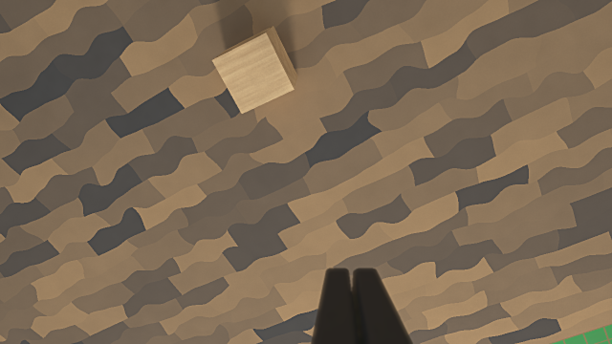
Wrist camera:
Prompt: Lateral offset direction of the spot at pixel (384, 53) relative to the TCP: left or right?
Response: right

Prompt: Lateral offset direction of the block relative to the TCP: left or right?
Response: left

Prompt: Lateral offset direction of the spot at pixel (153, 145) relative to the TCP: left or right?
Response: left

Prompt: Lateral offset direction of the spot at pixel (458, 260) relative to the TCP: left or right?
Response: right

Prompt: by how far is the block above or below the gripper axis in the wrist cam image
I need it in millimeters. No need to be exact. Positive means down.
Response: -16

Prompt: The block: still ahead of the fingertips after they advance 80 mm in the direction they face? Reply YES or NO.
Response: YES

